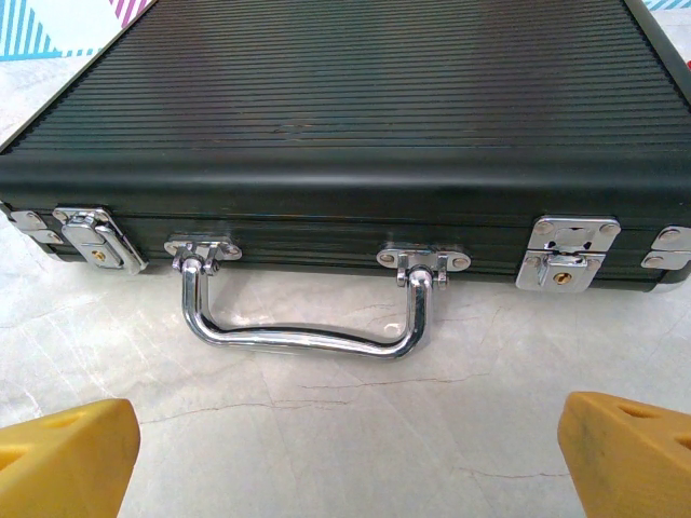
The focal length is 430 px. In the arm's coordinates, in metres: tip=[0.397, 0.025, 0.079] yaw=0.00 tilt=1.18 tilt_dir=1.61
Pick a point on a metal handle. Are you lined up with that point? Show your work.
Metal handle: pixel (267, 337)
Going straight down, the gripper lands at: (367, 494)
Error right in the image ≈ -0.039 m
Error up in the image ≈ 0.057 m
Image right, in the arm's axes = (cos(yaw), sin(yaw)) = (cos(0.00), sin(0.00)) = (1.000, 0.000)
Image up, in the arm's axes = (-sin(yaw), cos(yaw)) = (0.000, 1.000)
Move = error right × image right + error up × image up = -0.039 × (1.000, 0.000) + 0.057 × (0.000, 1.000) = (-0.039, 0.057) m
Target = tip + move = (0.397, 0.025) + (-0.039, 0.057) = (0.358, 0.082) m
Distance to move = √((-0.039)² + 0.057²) = 0.069 m
Lined up (within 0.02 m)? 0.069 ≥ 0.02, so no
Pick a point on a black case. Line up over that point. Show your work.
Black case: pixel (320, 132)
Going straight down, the gripper lands at: (367, 494)
Error right in the image ≈ -0.010 m
Error up in the image ≈ 0.113 m
Image right, in the arm's axes = (cos(yaw), sin(yaw)) = (cos(0.00), sin(0.00)) = (1.000, 0.000)
Image up, in the arm's axes = (-sin(yaw), cos(yaw)) = (0.000, 1.000)
Move = error right × image right + error up × image up = -0.010 × (1.000, 0.000) + 0.113 × (0.000, 1.000) = (-0.010, 0.113) m
Target = tip + move = (0.397, 0.025) + (-0.010, 0.113) = (0.387, 0.138) m
Distance to move = √((-0.010)² + 0.113²) = 0.113 m
Already lined up (within 0.02 m)? 0.113 ≥ 0.02, so no
